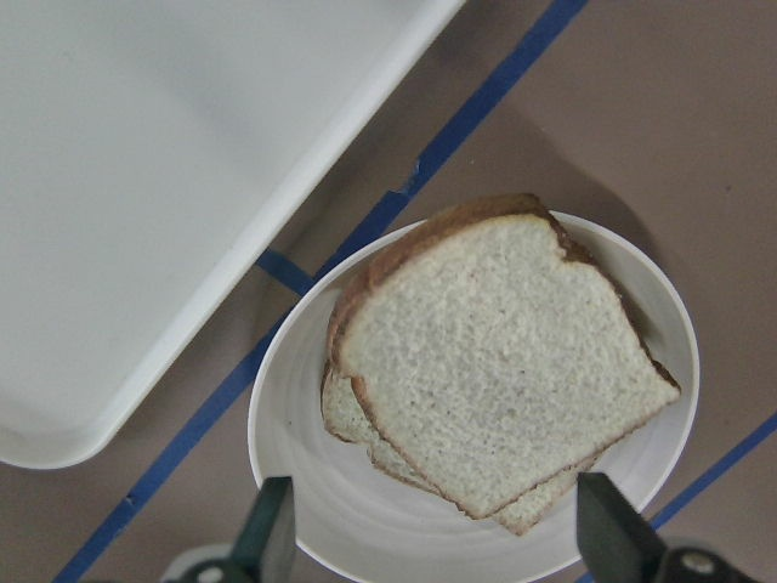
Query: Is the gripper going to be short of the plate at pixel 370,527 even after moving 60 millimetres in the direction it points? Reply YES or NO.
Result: YES
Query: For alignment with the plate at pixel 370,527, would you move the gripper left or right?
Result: Left
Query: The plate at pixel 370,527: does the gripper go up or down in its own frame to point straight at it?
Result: Down
